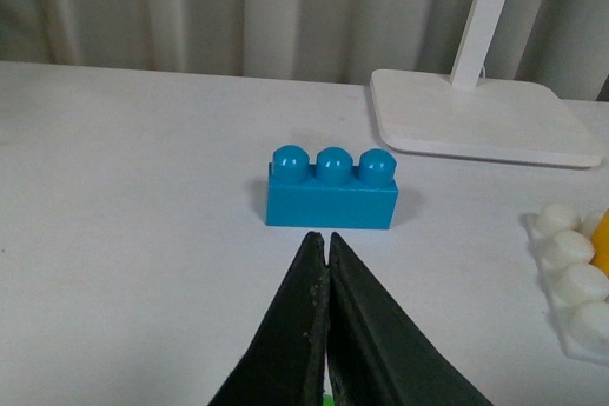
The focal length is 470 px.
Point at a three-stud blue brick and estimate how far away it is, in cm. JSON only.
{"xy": [332, 193], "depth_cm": 34.4}
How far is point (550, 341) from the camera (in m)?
0.29
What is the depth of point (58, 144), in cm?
44.4
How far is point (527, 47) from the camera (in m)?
0.65
